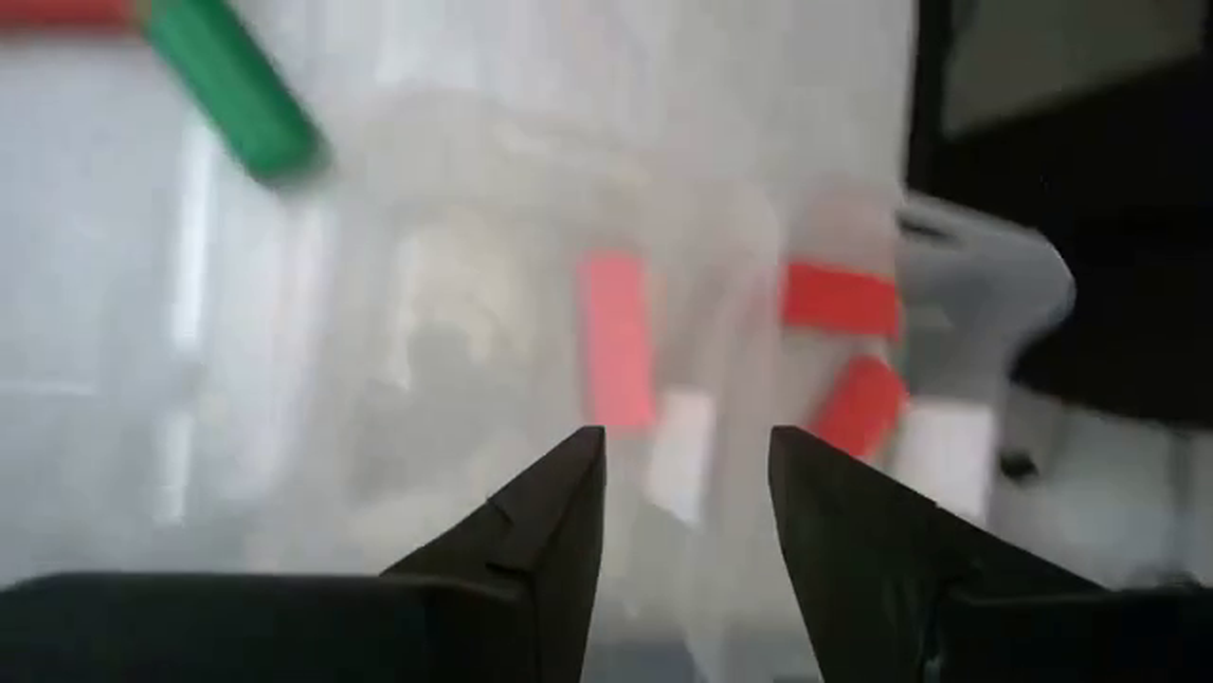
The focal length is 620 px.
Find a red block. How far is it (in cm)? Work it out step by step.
Location: (840, 302)
Edges: (838, 332), (846, 270)
Size in pixels = √((846 - 838)² + (332 - 270)²) = 63 px
Actual size ≈ 3.1 cm
Depth = focal length · actual size / size in pixels = 620 · 3.1 / 63 = 30.5 cm
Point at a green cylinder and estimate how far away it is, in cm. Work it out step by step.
Location: (196, 31)
Edges: (200, 104), (264, 56)
Size in pixels = √((264 - 200)² + (104 - 56)²) = 80 px
Actual size ≈ 2.7 cm
Depth = focal length · actual size / size in pixels = 620 · 2.7 / 80 = 20.9 cm
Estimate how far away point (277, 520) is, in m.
0.24
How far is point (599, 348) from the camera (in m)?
0.26
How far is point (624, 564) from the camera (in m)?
0.28
